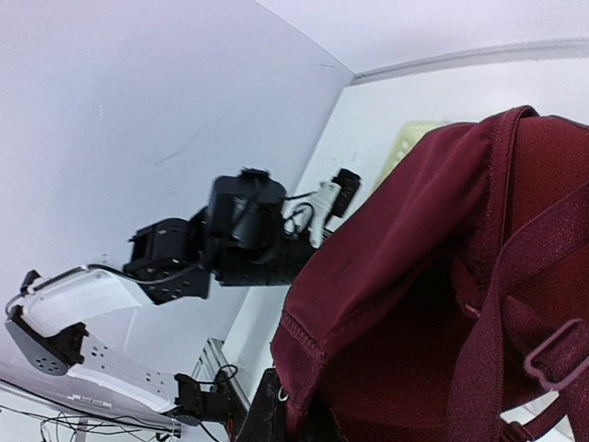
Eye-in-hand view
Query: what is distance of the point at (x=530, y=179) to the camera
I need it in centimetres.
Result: 9.3
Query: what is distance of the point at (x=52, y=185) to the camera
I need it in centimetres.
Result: 49.2
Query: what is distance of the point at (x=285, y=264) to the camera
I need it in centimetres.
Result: 32.3
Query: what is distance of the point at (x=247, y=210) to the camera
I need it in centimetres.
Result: 27.2
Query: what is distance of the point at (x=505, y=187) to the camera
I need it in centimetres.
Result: 9.8
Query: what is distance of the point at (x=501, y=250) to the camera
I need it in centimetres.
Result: 9.7
